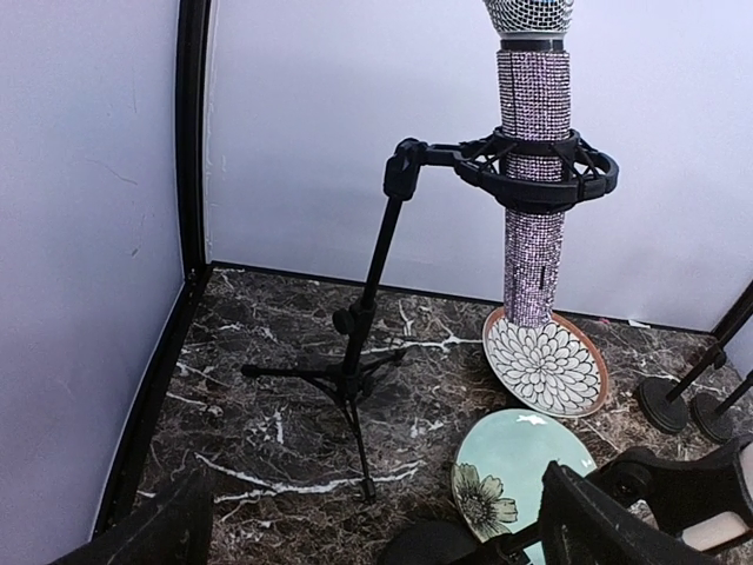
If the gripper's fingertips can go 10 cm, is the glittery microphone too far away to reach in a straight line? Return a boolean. True
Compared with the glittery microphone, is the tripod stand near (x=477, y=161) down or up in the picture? down
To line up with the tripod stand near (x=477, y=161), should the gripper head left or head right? right
